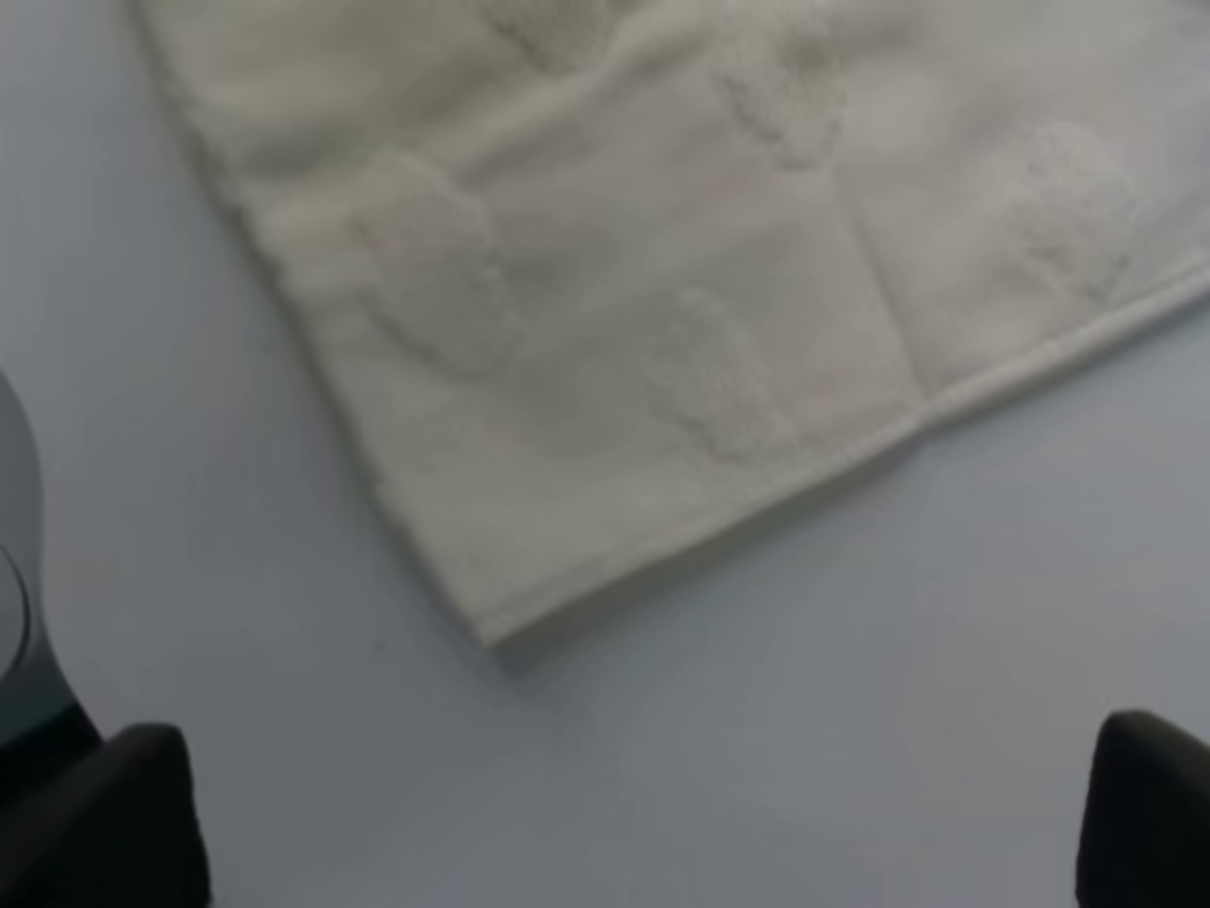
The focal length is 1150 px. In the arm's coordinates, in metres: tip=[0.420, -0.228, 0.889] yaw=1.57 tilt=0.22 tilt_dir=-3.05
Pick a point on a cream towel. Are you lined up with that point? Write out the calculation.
Cream towel: pixel (664, 286)
Going straight down, the gripper lands at: (611, 476)
Offset right in the image ≈ 0.011 m
Offset up in the image ≈ 0.042 m
Image right, in the arm's axes = (cos(yaw), sin(yaw)) = (cos(1.57), sin(1.57)) = (0.001, 1.000)
Image up, in the arm's axes = (-sin(yaw), cos(yaw)) = (-1.000, 0.001)
Move = offset right · image right + offset up · image up = 0.011 · (0.001, 1.000) + 0.042 · (-1.000, 0.001) = (-0.042, 0.011) m
Goal = tip + move = (0.420, -0.228) + (-0.042, 0.011) = (0.378, -0.217) m
Length of the move = √((-0.042)² + 0.011²) = 0.043 m
Lined up (within 0.02 m)? 0.043 ≥ 0.02, so no
